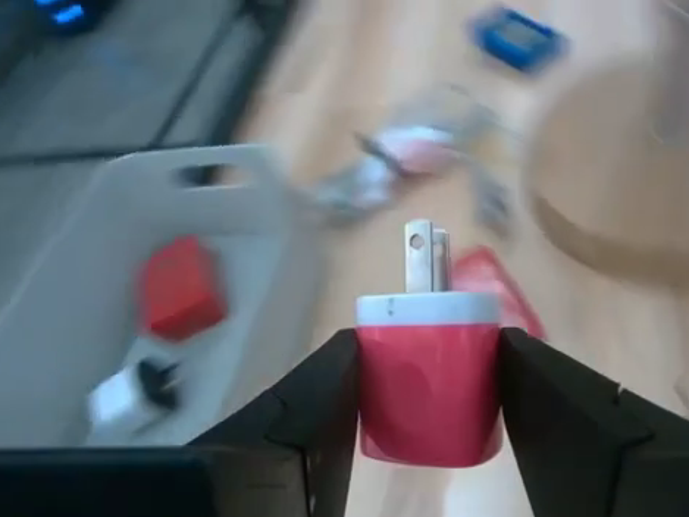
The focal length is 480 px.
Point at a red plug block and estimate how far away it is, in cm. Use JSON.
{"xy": [182, 301], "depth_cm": 29.6}
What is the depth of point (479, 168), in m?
0.310
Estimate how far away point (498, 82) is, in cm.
35.0
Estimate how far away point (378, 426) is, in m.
0.096
